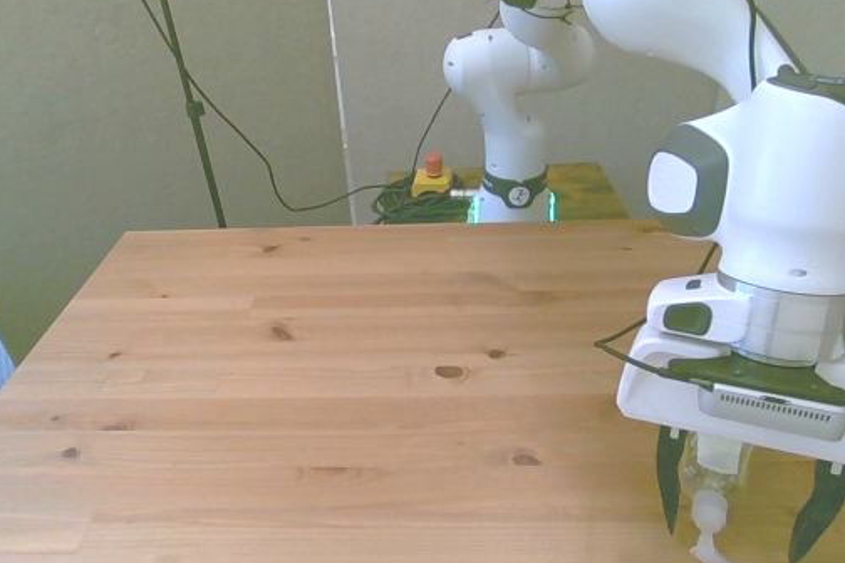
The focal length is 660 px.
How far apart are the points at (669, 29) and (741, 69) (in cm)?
7.3
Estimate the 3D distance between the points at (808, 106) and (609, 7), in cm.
26.0
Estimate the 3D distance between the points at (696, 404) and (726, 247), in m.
0.118
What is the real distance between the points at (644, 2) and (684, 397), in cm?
34.6
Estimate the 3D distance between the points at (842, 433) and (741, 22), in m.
0.351
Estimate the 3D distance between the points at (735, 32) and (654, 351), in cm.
30.4
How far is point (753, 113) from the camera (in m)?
0.427
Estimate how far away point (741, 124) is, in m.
0.439
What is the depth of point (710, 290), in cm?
45.9
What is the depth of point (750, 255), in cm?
43.0
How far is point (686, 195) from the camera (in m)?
0.472
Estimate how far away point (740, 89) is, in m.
0.592
